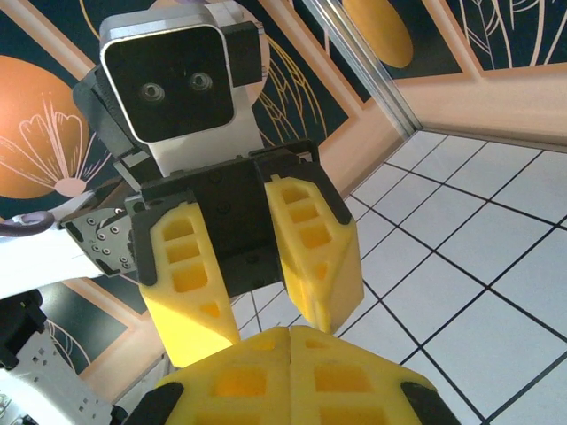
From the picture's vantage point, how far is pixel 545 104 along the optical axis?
44.6 cm

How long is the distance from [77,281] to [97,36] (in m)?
0.497

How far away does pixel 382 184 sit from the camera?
2.282 ft

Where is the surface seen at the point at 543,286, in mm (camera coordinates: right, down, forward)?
(260, 70, 346)

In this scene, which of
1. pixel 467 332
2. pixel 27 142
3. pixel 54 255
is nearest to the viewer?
pixel 54 255

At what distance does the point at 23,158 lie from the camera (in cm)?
66.4

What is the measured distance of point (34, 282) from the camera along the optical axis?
11.24 inches

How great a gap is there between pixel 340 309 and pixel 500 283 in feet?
1.149

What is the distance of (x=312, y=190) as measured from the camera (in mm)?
139

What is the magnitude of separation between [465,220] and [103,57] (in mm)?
480

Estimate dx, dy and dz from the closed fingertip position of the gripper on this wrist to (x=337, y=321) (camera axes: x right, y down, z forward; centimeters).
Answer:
(1.5, -0.1, 1.6)

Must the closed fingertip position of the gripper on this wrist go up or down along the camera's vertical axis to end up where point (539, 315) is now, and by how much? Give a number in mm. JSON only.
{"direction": "down", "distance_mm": 61}

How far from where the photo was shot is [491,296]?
37.8 cm

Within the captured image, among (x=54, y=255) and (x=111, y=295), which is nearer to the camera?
(x=54, y=255)

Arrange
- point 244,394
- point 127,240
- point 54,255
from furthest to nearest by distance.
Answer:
point 54,255
point 127,240
point 244,394

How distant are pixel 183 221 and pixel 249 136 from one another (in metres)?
0.057

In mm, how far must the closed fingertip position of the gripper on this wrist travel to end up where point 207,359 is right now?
28

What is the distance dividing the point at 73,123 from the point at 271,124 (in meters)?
0.386

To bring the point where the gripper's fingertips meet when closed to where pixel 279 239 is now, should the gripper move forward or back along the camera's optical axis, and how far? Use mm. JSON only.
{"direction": "forward", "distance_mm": 44}

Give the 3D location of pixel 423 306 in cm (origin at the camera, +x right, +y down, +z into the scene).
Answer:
(17.3, 11.1, 42.8)

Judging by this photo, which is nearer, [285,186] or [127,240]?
[285,186]

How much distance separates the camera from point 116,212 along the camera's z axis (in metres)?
0.241

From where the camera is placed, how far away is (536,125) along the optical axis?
1.590 feet

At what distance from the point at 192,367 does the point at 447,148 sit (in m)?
0.655

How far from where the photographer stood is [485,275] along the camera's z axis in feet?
1.314

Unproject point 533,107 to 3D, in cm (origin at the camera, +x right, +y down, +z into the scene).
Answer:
(33.6, -14.6, 46.4)

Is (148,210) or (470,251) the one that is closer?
(148,210)
